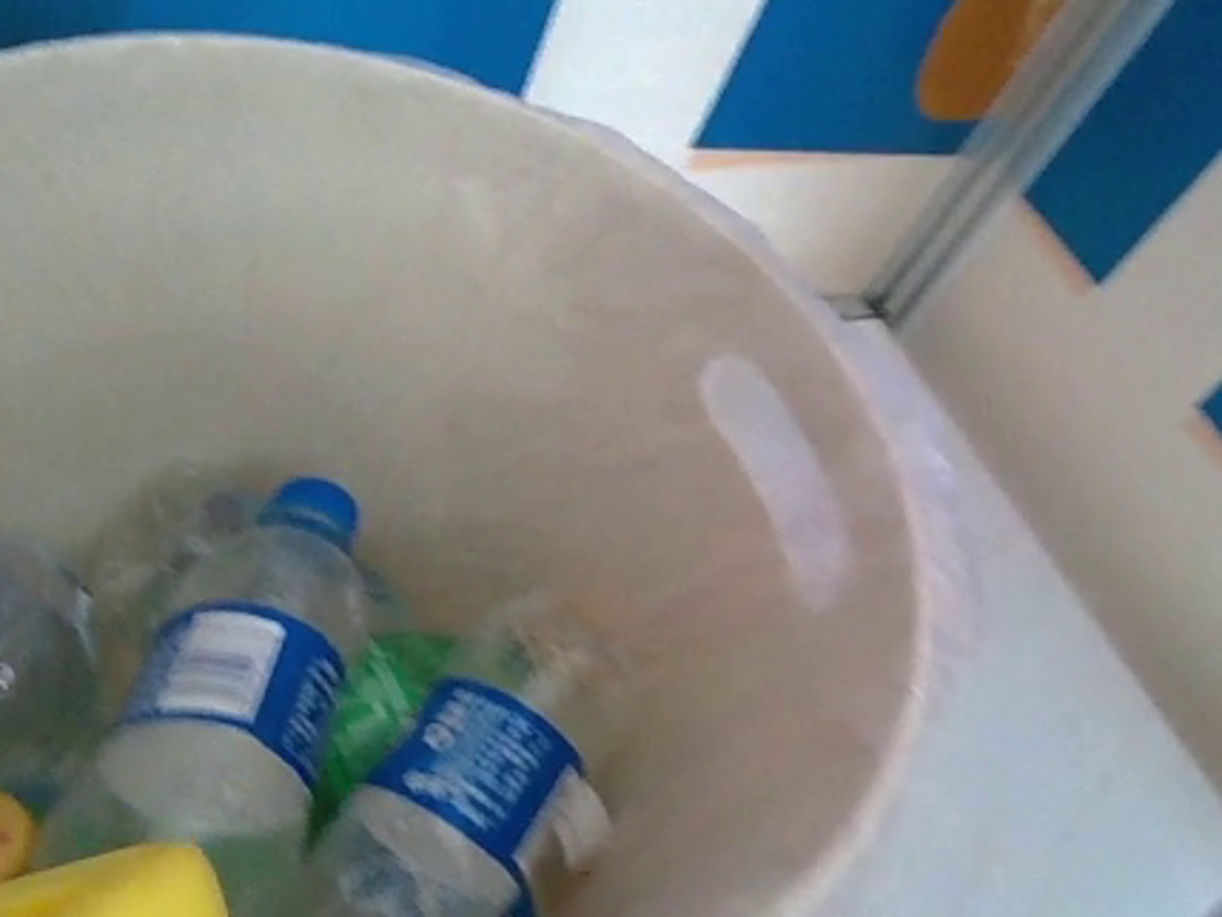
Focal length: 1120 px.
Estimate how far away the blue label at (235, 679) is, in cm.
31.0
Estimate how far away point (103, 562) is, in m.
0.389
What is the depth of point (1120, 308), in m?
0.794
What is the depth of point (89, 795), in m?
0.284
